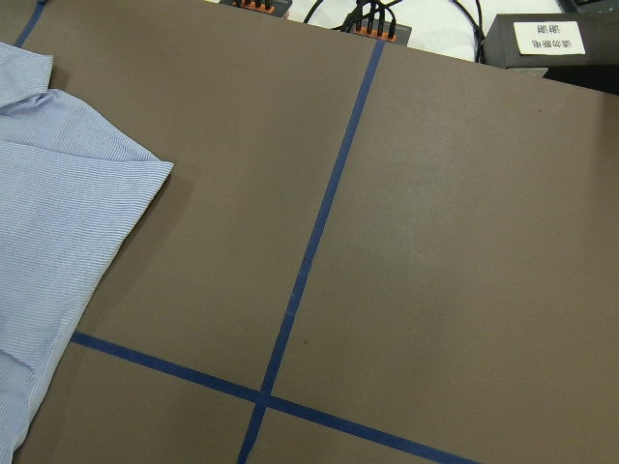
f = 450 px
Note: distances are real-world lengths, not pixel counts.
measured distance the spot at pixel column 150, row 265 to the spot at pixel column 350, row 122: 25 centimetres
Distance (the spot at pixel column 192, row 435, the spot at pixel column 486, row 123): 42 centimetres
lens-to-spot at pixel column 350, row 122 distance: 48 centimetres
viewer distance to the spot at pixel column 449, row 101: 48 centimetres
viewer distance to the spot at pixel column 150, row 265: 43 centimetres
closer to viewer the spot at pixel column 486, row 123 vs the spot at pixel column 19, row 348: The spot at pixel column 19, row 348
